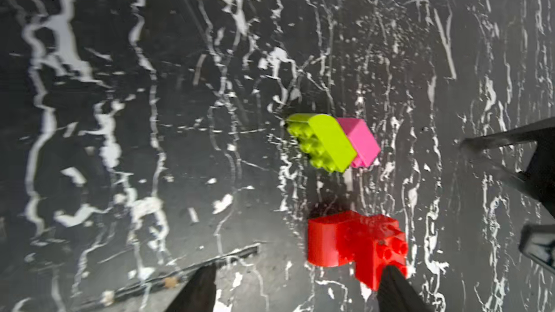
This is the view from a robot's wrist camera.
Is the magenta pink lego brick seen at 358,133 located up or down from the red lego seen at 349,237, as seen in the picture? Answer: Up
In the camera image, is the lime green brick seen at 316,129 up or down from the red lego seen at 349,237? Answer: Up
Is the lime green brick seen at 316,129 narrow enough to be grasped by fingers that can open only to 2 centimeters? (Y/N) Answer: N
